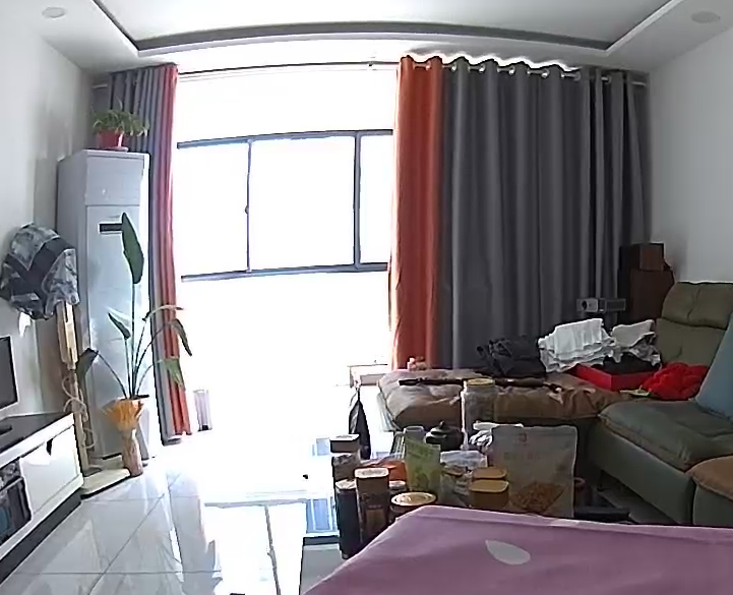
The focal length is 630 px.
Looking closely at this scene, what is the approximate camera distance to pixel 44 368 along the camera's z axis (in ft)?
9.86

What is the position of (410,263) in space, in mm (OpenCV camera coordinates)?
(259, -201, 3773)

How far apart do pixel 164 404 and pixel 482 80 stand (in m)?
2.74

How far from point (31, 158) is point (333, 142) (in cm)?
191.5

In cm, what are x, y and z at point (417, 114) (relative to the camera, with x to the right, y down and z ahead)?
(27.0, -113.8, 378.0)

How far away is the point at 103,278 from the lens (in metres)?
3.23

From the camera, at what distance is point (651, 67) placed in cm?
367.6

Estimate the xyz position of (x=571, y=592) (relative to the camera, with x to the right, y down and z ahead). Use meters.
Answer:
(0.118, 0.174, 0.327)

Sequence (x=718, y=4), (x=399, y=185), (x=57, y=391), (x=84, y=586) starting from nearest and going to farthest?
(x=84, y=586) → (x=718, y=4) → (x=57, y=391) → (x=399, y=185)

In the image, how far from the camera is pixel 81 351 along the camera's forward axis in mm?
3101

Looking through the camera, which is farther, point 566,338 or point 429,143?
point 429,143

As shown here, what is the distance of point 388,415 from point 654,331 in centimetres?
149.6

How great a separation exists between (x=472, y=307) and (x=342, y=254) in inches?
35.81

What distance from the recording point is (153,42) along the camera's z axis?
11.329 ft

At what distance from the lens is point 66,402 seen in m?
2.98

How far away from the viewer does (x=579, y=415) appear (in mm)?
2343

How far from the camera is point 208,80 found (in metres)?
3.95

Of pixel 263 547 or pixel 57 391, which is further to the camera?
pixel 57 391

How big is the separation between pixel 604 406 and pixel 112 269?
2.61 metres

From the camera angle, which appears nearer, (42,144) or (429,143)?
(42,144)

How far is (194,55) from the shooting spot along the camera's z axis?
3.59m

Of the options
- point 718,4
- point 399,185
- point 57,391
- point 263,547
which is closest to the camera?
point 263,547

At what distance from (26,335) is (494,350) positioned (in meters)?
2.46
